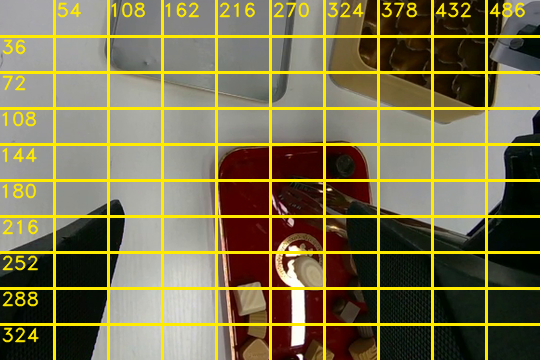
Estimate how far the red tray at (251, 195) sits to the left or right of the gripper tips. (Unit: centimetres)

The lateral offset of the red tray at (251, 195) from the gripper fingertips is 1.4 cm right.

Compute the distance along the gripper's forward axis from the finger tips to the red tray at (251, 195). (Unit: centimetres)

To be level with the red tray at (251, 195), the gripper must still advance 13.6 cm.

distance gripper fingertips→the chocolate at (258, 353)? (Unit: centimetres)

Right now, the chocolate at (258, 353) is 25.3 cm from the gripper tips.

